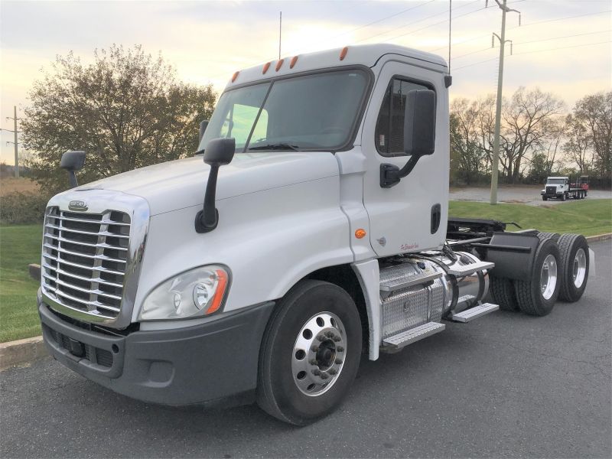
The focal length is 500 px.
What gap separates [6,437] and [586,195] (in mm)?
54303

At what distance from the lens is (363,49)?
3.99 m

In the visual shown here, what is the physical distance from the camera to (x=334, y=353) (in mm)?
3570

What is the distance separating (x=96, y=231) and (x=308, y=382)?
5.63 ft

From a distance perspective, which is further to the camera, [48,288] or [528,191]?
[528,191]

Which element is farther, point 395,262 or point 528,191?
point 528,191

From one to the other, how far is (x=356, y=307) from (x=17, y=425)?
2.51 metres

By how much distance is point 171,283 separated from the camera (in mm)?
2883

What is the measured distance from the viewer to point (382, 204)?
402 centimetres

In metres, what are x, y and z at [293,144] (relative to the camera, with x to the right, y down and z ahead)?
(-0.10, -0.67, 3.92)

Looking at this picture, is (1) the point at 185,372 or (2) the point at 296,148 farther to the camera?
(2) the point at 296,148

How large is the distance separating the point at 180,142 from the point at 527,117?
61349 millimetres

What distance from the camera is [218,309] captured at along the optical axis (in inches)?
114

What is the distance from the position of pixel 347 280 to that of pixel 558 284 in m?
4.15

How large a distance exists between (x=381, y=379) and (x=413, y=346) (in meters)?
0.99

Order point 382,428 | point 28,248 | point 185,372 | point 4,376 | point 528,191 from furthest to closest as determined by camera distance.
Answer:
1. point 528,191
2. point 28,248
3. point 4,376
4. point 382,428
5. point 185,372

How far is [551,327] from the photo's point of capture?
5.86m

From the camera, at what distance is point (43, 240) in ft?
12.0

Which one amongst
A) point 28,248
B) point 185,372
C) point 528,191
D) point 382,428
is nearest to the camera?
point 185,372

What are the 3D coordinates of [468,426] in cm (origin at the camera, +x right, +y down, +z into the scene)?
(113, 137, 346)

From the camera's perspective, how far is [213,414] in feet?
11.9

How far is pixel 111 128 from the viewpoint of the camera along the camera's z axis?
15.6 meters

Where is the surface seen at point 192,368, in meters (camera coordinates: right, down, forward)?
(-0.66, 0.80, 2.89)
